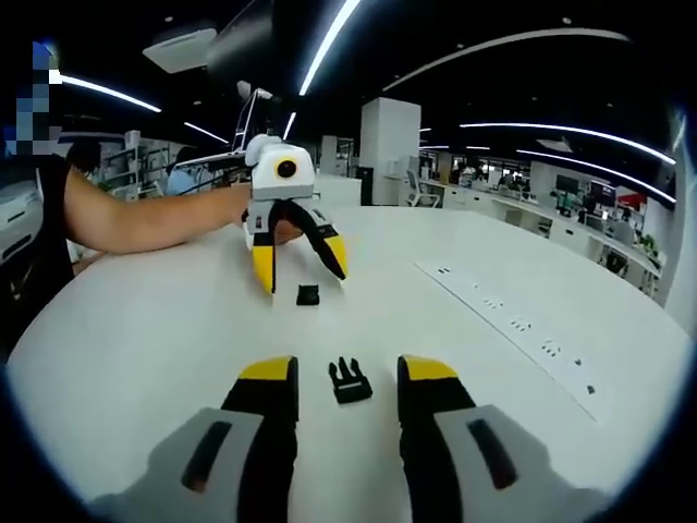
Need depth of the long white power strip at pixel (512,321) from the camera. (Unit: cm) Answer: 18 cm
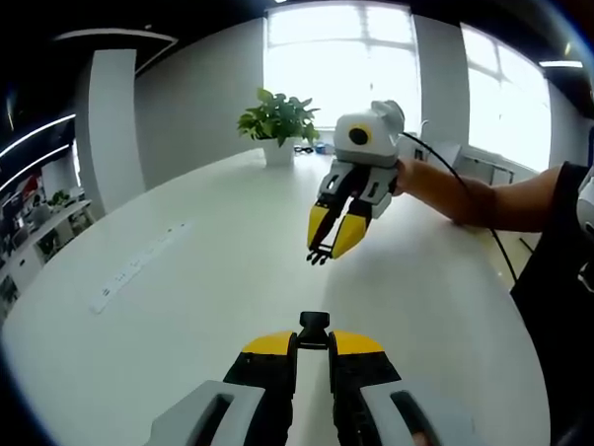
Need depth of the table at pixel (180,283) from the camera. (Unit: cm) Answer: 25 cm
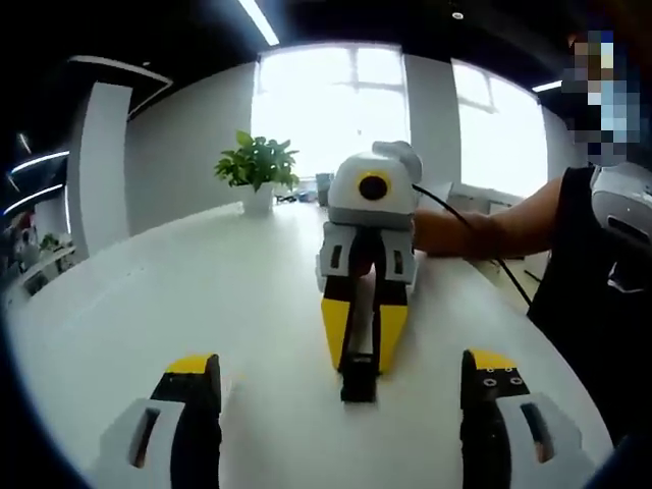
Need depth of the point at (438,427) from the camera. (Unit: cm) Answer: 9 cm
